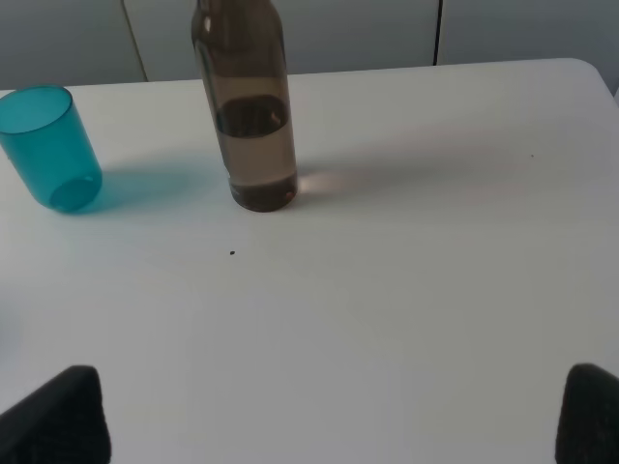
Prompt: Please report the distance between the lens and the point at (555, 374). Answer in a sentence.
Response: From the viewpoint of this photo, the point at (555, 374) is 35.4 centimetres away.

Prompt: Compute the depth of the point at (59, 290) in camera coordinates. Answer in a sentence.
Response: The depth of the point at (59, 290) is 42.5 centimetres.

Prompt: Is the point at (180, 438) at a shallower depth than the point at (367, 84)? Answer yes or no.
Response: yes

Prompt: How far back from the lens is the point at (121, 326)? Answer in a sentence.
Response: The z-distance from the camera to the point at (121, 326) is 39.9 centimetres.

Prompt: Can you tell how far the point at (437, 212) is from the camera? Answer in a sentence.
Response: In this image, the depth of the point at (437, 212) is roughly 45.5 centimetres.

